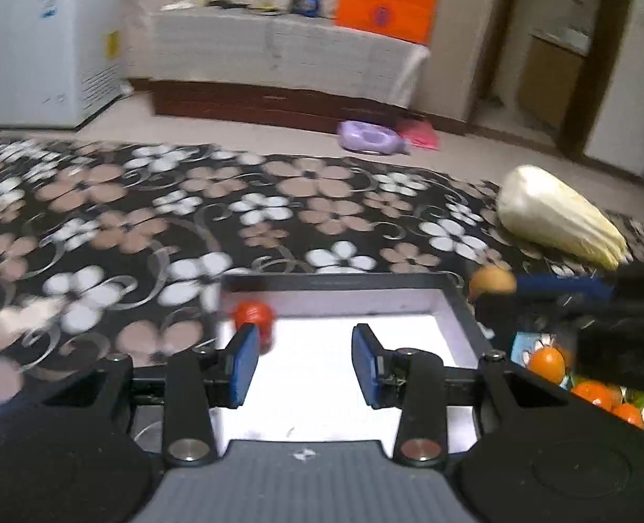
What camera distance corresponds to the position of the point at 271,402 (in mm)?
235

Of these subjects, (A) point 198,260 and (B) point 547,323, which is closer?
(B) point 547,323

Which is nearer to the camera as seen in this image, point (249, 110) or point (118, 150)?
point (118, 150)

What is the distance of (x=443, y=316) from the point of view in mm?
302

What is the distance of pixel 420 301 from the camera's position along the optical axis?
12.15 inches

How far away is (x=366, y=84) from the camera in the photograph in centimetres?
160.5

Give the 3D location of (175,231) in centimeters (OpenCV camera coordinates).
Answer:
(-13.7, -2.7, 35.0)

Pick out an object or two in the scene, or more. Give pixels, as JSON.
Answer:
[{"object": "red fruit", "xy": [253, 314]}]

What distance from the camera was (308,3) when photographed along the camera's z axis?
1.574 m

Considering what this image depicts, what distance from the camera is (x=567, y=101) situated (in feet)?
8.061

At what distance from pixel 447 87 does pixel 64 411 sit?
2.311 metres

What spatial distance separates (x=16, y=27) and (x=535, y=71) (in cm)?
369.7

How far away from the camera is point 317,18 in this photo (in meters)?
1.594

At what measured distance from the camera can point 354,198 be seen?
1.475 ft

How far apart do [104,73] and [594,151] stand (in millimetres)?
3149

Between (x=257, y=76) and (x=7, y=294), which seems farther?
(x=257, y=76)

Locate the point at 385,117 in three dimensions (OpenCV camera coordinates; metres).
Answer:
(0.296, -0.661, 1.711)

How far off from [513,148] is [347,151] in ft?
4.179
